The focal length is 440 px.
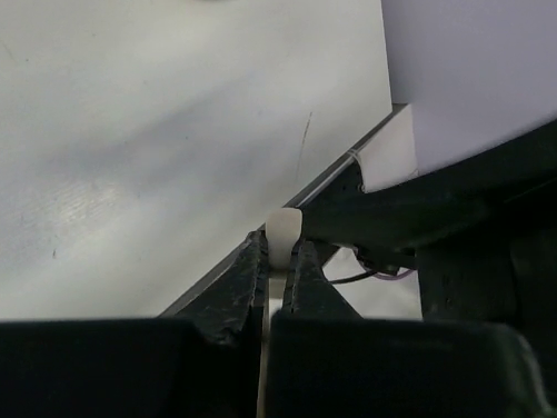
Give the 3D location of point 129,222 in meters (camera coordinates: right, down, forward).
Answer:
(-0.124, 0.011, 0.370)

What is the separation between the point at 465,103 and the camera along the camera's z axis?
2.229 ft

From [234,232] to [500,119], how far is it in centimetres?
46.7

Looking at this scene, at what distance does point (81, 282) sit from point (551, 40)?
2.066ft

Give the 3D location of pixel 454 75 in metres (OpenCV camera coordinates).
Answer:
(0.276, -0.211, 0.665)

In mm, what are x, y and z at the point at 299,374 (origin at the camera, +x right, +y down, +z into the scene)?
(2, 12, 32)

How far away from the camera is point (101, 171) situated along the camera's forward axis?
34.3cm

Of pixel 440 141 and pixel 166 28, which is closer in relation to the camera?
pixel 166 28

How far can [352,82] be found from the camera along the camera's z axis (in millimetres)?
602

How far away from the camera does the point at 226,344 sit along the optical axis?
5.2cm

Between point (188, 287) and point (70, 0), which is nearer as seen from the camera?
point (70, 0)

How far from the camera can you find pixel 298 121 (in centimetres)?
52.2

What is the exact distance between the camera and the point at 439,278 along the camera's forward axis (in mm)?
196

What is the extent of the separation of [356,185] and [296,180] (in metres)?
0.135

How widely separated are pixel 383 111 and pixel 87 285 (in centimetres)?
50.8

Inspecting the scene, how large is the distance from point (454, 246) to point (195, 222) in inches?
11.12

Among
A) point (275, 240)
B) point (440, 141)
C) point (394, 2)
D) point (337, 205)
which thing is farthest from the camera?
point (440, 141)

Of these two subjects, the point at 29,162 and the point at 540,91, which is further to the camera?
the point at 540,91

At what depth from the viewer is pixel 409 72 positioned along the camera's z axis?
70.8 centimetres

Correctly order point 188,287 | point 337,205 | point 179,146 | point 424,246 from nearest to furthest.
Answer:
1. point 337,205
2. point 424,246
3. point 179,146
4. point 188,287

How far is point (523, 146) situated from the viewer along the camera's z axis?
0.501 ft

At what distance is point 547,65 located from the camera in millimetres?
577

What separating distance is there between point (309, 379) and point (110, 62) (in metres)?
0.350
